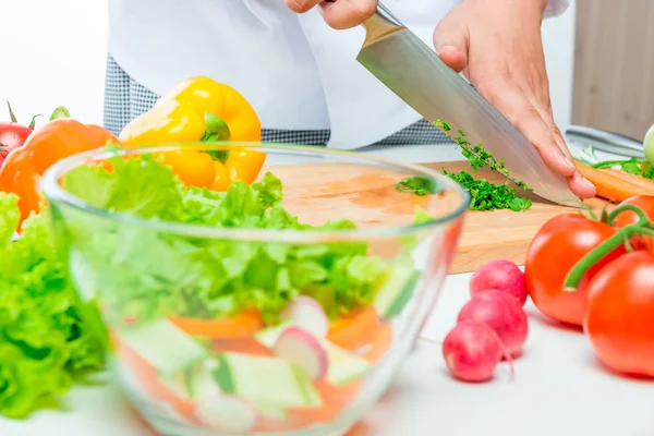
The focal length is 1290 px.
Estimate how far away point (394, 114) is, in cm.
134.3
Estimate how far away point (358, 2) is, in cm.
99.3
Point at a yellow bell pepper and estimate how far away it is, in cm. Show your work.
Location: (204, 125)
Endpoints: (145, 112), (265, 155)
Size in pixels = √((265 - 145)² + (155 - 112)²) = 127 px
Real size ≈ 10.0 cm
Distance from the camera = focal length · real size / size in pixels = 1290 · 10.0 / 127 = 101.6 cm
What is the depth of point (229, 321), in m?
0.596
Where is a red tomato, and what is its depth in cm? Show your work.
Location: (560, 262)
Endpoints: (547, 315), (580, 215)
Size in pixels = √((580 - 547)² + (315 - 215)²) = 105 px
Real size ≈ 6.2 cm
Distance from the camera = focal length · real size / size in pixels = 1290 · 6.2 / 105 = 76.2 cm
